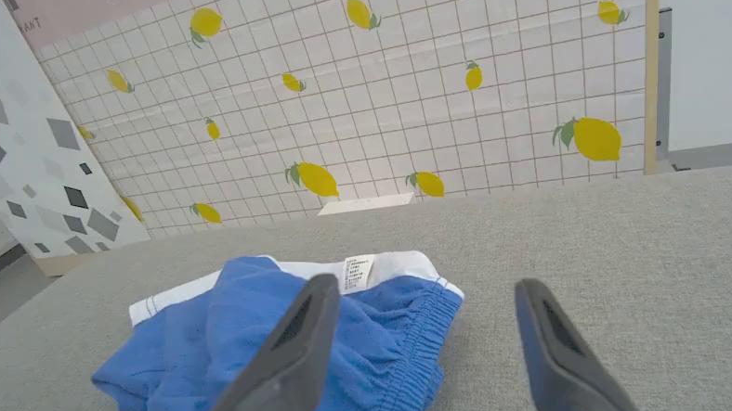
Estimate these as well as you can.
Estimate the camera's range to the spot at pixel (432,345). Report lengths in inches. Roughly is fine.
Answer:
8
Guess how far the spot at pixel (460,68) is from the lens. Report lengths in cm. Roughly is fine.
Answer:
84
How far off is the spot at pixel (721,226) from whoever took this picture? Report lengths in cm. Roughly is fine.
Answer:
26
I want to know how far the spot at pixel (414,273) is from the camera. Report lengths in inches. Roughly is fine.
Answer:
10
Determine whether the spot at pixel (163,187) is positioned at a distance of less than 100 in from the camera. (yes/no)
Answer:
Yes.
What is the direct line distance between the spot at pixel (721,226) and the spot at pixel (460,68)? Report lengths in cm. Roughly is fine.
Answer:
63
